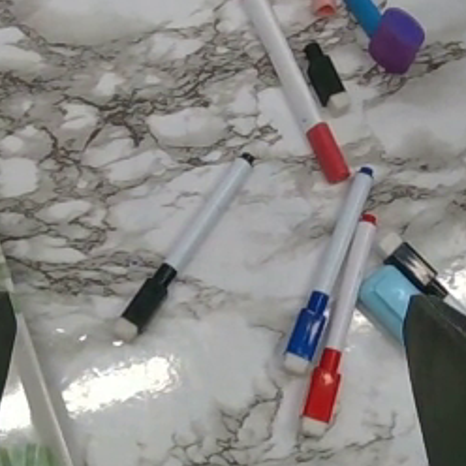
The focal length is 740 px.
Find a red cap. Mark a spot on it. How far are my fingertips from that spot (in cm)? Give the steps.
Where the fingertips would meet: at (208, 312), depth ≈ 14.9 cm
Red cap: at (320, 136), depth ≈ 37.9 cm
Forward = object depth - fingertip depth = 37.9 - 14.9 = 23.0 cm
Right of the fingertips ≈ 4.8 cm
Down from the fingertips ≈ -6.1 cm
Total distance = sqrt(forward^2 + right^2 + down^2) = sqrt(23.0^2 + 4.8^2 + (-6.1)^2) = 24.3 cm
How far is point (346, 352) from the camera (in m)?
0.356
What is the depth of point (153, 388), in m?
0.344
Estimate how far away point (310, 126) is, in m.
0.383
